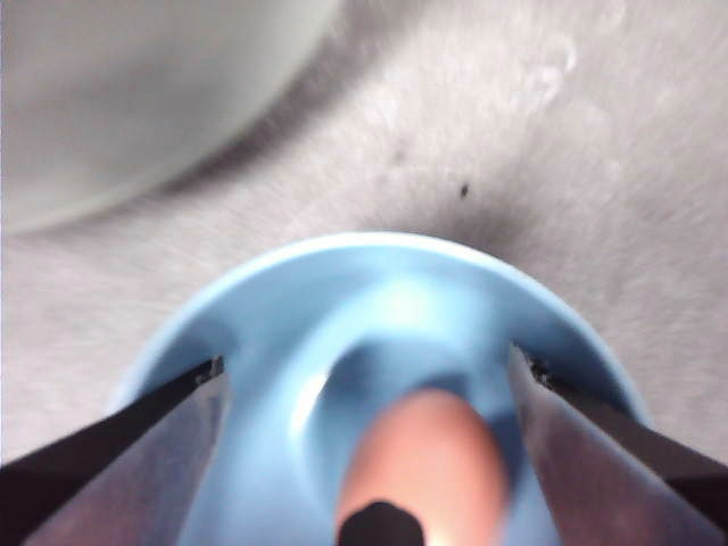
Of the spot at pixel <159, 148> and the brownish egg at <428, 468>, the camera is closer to the brownish egg at <428, 468>.
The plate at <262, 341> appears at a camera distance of 13.8 centimetres.
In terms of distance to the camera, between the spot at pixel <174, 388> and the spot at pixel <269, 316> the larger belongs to the spot at pixel <269, 316>.
